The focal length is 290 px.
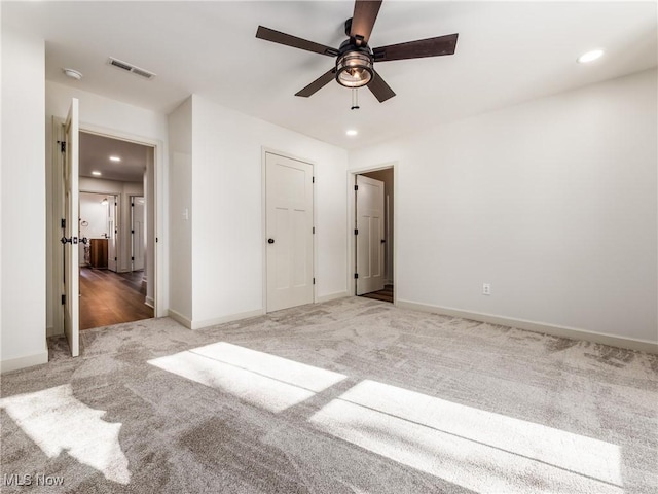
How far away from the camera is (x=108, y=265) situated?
8.71 meters

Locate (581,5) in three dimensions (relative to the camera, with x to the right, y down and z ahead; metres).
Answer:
(1.63, -1.55, 1.88)

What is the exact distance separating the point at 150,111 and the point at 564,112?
15.1 ft

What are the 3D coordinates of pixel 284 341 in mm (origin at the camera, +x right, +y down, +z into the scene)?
(-434, 913, 2832)

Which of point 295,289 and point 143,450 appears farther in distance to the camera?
point 295,289

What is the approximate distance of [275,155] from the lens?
395 cm

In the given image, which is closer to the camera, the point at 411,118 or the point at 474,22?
the point at 474,22

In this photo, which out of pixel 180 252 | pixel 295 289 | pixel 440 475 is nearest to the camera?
pixel 440 475

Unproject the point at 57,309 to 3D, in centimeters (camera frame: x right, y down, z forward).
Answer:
(-279, 64, 299)

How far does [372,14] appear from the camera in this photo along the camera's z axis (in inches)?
65.7

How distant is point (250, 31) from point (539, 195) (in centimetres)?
318

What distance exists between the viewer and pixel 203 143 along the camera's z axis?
10.5ft

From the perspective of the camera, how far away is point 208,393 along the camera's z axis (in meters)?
1.86

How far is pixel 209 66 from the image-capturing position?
102 inches

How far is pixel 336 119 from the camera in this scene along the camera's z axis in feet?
12.1

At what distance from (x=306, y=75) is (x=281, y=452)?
289cm

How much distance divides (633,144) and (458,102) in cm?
160

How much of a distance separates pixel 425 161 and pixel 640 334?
2.84 m

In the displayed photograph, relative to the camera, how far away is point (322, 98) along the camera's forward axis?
10.2 feet

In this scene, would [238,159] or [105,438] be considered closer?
[105,438]

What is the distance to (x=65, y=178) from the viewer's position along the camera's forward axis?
2.86m

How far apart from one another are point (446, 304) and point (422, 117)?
7.88 feet

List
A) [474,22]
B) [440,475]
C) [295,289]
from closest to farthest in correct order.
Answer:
[440,475] < [474,22] < [295,289]
